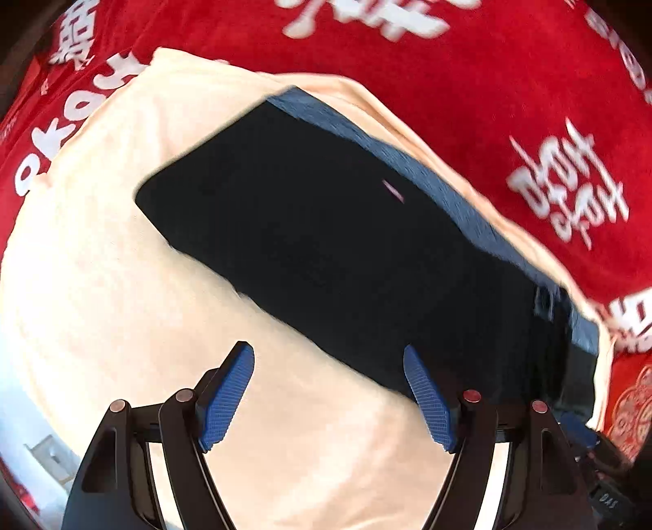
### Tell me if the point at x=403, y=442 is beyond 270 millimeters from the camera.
No

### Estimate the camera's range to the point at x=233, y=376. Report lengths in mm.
Roughly 90 millimeters from the viewpoint.

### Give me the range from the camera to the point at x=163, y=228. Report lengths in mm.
178 millimeters, roughly.

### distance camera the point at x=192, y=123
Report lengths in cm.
Estimated at 21.9 centimeters.

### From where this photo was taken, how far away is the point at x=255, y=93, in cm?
It's 23.9 centimeters away.

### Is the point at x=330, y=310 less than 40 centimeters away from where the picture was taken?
Yes

